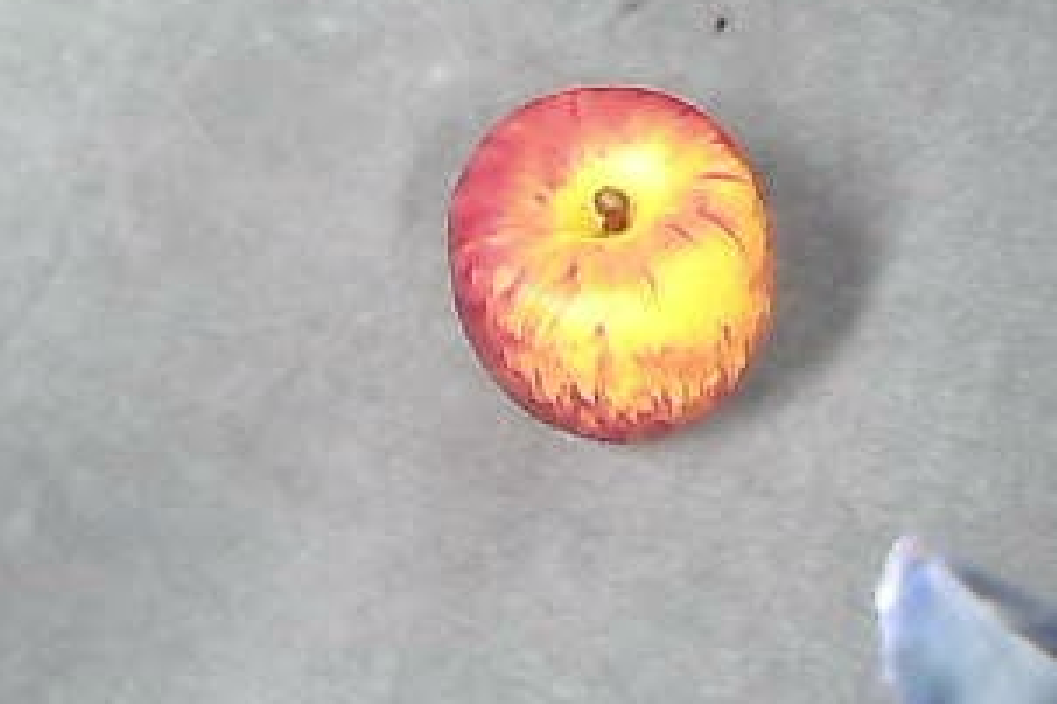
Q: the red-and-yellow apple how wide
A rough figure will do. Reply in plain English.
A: Around 66 mm, I'd say.
